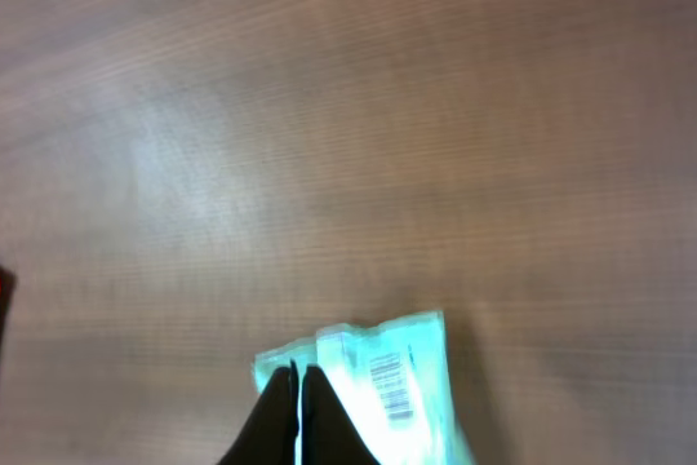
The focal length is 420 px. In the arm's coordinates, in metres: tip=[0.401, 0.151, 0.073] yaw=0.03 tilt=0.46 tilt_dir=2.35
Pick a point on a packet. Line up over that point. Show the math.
Packet: at (382, 362)
Going straight down, the gripper lands at: (366, 296)
Offset right in the image: about 0.009 m
Offset up in the image: about -0.019 m
Image right, in the arm's axes = (cos(yaw), sin(yaw)) = (cos(0.03), sin(0.03)) = (1.000, 0.030)
Image up, in the arm's axes = (-sin(yaw), cos(yaw)) = (-0.030, 1.000)
Move = offset right * image right + offset up * image up = 0.009 * (1.000, 0.030) + (-0.019) * (-0.030, 1.000) = (0.010, -0.019) m
Goal = tip + move = (0.401, 0.151) + (0.010, -0.019) = (0.411, 0.132) m
Distance to move = sqrt(0.010^2 + (-0.019)^2) = 0.021 m
Lined up already (within 0.02 m)? 0.021 >= 0.02, so no
